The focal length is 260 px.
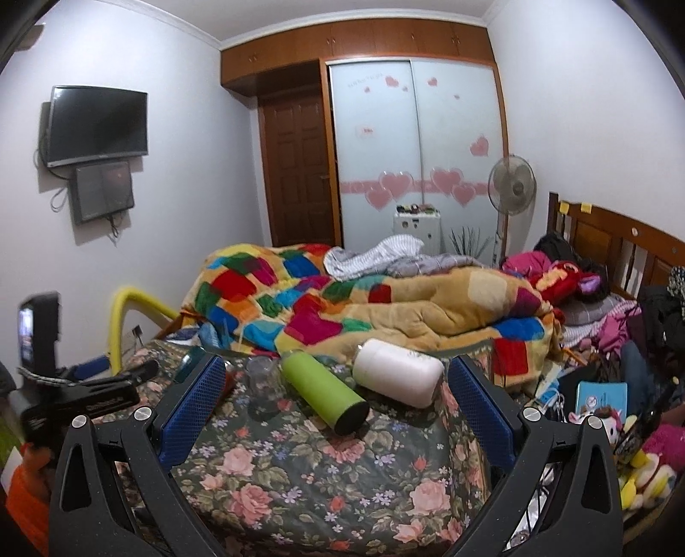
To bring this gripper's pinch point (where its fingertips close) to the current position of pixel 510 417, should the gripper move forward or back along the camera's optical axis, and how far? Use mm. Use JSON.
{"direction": "back", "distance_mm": 62}

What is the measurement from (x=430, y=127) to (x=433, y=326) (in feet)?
6.11

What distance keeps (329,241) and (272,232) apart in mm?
698

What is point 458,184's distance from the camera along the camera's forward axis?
193.8 centimetres

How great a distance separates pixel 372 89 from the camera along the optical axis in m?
1.77

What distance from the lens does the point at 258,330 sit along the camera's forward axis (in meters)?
0.77

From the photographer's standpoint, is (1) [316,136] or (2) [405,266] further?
(1) [316,136]

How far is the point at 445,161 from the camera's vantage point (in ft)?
6.22

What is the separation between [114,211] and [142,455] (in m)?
1.52

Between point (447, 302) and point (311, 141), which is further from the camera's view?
point (311, 141)

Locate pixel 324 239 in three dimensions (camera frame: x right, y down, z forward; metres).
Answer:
(-0.103, -0.488, 2.956)

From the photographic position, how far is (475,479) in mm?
241

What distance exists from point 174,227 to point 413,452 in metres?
1.90

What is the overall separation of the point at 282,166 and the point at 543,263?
2.65m

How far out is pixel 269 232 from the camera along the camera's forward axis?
10.087 ft

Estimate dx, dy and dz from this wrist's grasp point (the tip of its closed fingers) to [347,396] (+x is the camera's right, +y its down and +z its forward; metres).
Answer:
(0.018, 0.123, 0.221)

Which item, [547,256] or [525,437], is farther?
[547,256]

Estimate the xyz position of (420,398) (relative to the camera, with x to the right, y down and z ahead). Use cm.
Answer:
(12.7, 16.9, 34.9)

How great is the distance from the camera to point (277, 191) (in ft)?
9.38

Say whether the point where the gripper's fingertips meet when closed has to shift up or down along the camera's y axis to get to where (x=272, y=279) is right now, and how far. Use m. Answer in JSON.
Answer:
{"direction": "up", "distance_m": 0.050}

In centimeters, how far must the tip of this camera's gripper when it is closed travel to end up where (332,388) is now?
26.9

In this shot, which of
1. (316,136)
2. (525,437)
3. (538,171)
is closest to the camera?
(525,437)

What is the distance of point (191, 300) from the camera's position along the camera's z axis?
96.4 centimetres

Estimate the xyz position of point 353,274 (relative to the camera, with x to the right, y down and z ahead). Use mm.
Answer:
(79, -35, 1047)

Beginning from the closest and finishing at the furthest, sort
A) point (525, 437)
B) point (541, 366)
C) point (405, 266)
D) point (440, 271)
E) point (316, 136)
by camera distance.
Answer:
point (525, 437), point (541, 366), point (440, 271), point (405, 266), point (316, 136)

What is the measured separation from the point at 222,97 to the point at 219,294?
2.26 m

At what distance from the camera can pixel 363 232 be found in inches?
89.65
